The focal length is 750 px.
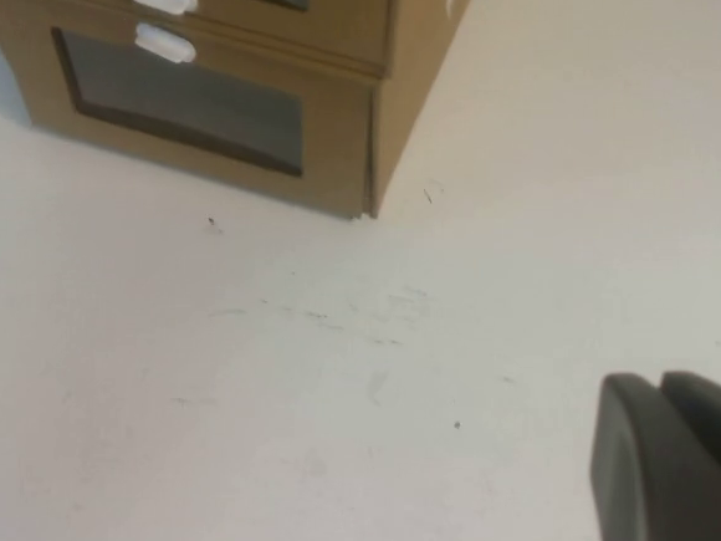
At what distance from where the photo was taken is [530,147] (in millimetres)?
620

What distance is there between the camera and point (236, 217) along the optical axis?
0.584 m

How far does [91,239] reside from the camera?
0.572 metres

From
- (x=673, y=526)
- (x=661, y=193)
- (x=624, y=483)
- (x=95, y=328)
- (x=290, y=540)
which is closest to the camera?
(x=673, y=526)

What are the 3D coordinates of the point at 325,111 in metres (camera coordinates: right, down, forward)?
(-0.023, -0.102, 0.485)

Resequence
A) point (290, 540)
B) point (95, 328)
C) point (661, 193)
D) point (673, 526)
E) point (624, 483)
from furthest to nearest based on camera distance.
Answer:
point (661, 193), point (95, 328), point (290, 540), point (624, 483), point (673, 526)

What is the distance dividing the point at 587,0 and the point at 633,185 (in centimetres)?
21.6

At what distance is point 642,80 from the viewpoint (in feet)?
2.161

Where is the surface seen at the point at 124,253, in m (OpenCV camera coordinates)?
(-0.176, -0.013, 0.566)

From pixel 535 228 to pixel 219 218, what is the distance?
24.4 centimetres

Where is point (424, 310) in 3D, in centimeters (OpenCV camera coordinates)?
(4.6, 2.9, 54.1)

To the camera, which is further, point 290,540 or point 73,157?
point 73,157

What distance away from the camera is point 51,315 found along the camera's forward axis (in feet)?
1.763

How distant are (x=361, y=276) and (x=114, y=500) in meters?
0.225

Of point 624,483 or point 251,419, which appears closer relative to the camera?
point 624,483

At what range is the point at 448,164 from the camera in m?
0.612

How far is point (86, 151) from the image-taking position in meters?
0.616

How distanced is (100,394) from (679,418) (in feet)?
1.540

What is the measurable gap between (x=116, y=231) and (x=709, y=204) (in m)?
0.458

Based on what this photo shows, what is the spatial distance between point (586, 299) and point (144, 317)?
0.318m

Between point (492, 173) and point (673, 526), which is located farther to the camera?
point (492, 173)

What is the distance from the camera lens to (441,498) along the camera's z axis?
0.470 meters

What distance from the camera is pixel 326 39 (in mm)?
435
